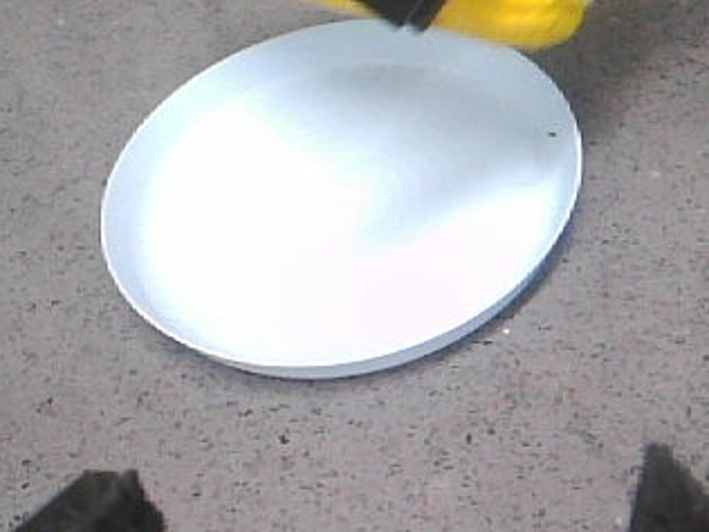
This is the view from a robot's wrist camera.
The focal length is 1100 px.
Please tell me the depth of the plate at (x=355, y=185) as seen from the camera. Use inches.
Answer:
Close to 17.0 inches.
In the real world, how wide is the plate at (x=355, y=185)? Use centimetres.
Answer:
Probably around 17.9 centimetres.
